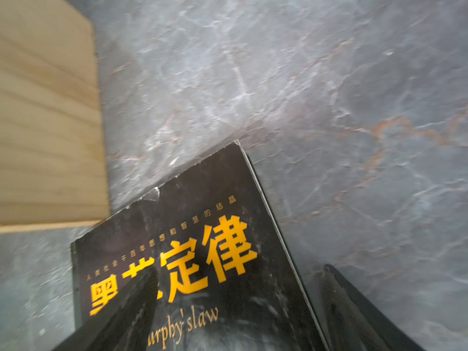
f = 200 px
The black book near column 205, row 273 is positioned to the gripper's left.
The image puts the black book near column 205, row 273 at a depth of 9.9 cm.
